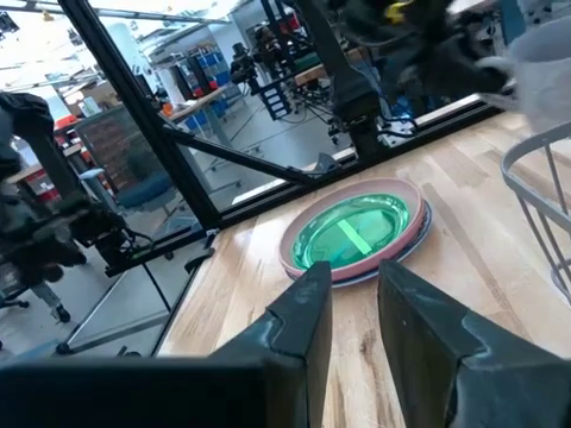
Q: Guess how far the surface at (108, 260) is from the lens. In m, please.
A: 0.890 m
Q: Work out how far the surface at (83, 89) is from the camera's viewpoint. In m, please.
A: 4.451 m
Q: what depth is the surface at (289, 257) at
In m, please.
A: 0.521 m
